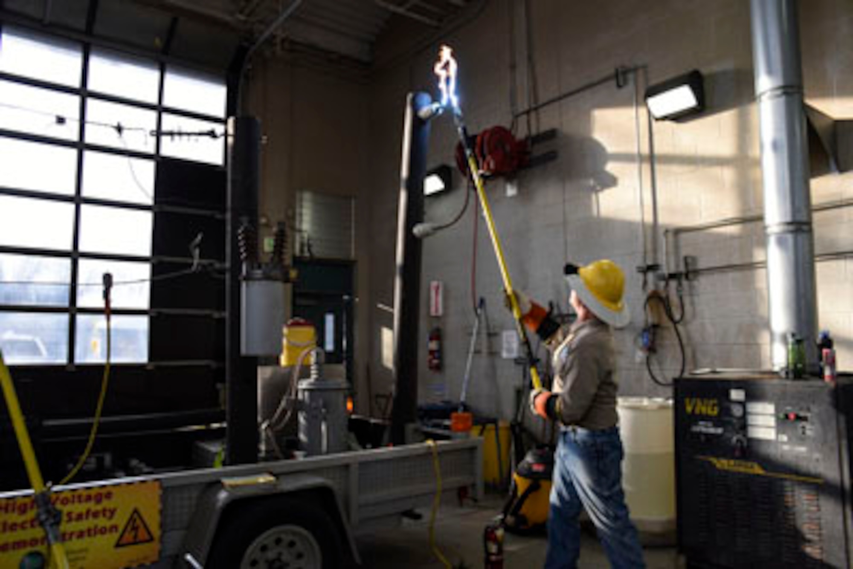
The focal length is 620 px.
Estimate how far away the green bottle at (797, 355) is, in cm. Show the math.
Opposite edges: (794, 332), (795, 379)
Real size ≈ 25.2 cm
Apparent size = √((795 - 794)² + (379 - 332)²) = 47 px
Distance from the camera = focal length · real size / apparent size = 620 · 25.2 / 47 = 332.4 cm
